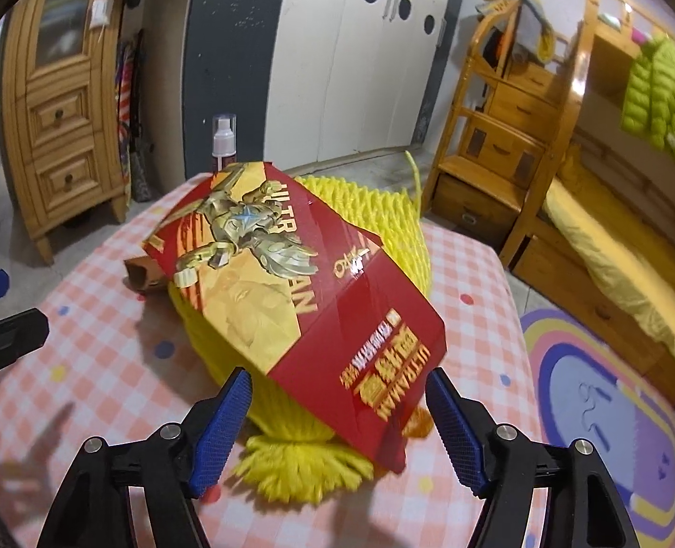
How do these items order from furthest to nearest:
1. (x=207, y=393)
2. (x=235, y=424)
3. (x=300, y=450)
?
(x=207, y=393) > (x=300, y=450) > (x=235, y=424)

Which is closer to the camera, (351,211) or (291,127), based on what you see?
(351,211)

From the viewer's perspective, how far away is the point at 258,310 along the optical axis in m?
0.109

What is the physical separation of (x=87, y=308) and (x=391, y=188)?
155.8 cm

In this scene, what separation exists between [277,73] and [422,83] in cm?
139.4

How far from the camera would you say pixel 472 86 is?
1931mm

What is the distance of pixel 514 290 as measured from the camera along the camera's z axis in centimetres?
102.1

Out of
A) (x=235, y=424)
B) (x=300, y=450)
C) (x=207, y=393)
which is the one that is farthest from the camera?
(x=207, y=393)

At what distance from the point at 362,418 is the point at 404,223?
11.7 centimetres

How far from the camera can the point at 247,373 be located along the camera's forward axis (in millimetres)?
102

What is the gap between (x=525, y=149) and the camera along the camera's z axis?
3.668 feet

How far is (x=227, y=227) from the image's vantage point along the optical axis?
12.5cm

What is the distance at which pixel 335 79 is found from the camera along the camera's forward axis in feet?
4.039

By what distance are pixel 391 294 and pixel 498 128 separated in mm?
1474

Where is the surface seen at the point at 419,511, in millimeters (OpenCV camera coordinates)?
(45, 127, 115)

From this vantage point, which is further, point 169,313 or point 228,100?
point 228,100

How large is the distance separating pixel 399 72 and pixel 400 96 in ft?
0.652

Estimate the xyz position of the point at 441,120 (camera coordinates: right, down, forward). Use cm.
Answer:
(91.4, -138.6, 224.0)

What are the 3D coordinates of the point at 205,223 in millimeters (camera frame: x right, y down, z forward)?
(-61, -24, 126)

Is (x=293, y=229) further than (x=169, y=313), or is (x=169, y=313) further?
(x=169, y=313)

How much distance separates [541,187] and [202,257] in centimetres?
118.7

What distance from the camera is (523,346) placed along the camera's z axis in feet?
0.792

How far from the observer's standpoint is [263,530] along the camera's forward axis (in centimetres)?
9.8
